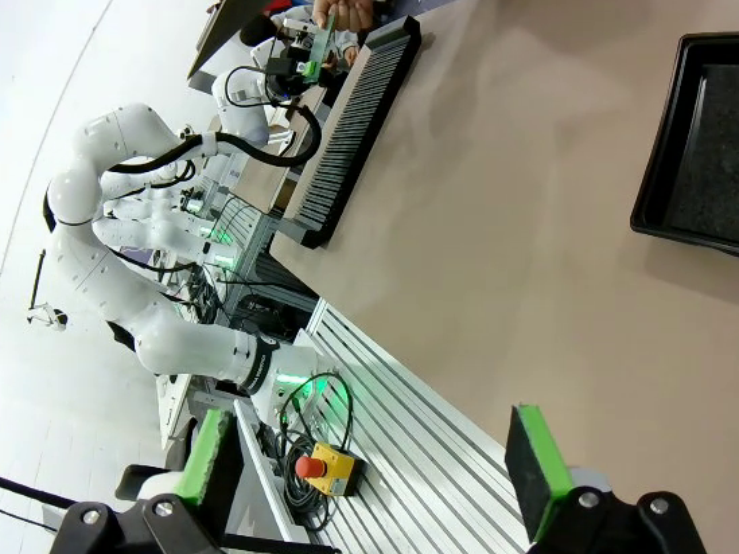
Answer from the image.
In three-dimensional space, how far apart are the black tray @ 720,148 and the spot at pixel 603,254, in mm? 137 mm
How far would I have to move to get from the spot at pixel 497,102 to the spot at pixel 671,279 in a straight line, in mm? 356 mm
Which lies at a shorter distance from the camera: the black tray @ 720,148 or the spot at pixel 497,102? the black tray @ 720,148
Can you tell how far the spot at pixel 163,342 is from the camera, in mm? 876 mm
